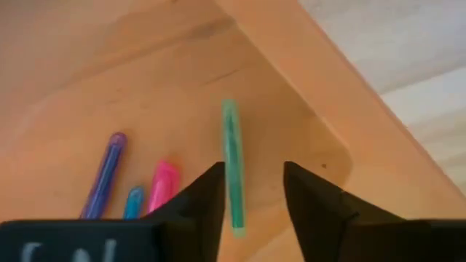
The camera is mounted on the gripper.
**Question:** Would you be wrong to say the small blue marker seen at (134, 201) is in neither the centre nor the right of the picture?
**Answer:** no

**Question:** In the picture, if the green marker seen at (232, 164) slid a little to the left, would the sideways gap between the green marker seen at (232, 164) and the small blue marker seen at (134, 201) widen?
**Answer:** no

**Question:** Swiping the purple marker seen at (107, 173) toward the gripper: left or right, from the camera's view?
**Answer:** right

**Question:** If the box drawn around the purple marker seen at (107, 173) is expanded until it covers the green marker seen at (232, 164) too, which vertical edge of the box stays where it was, the right or left one?
**Answer:** left

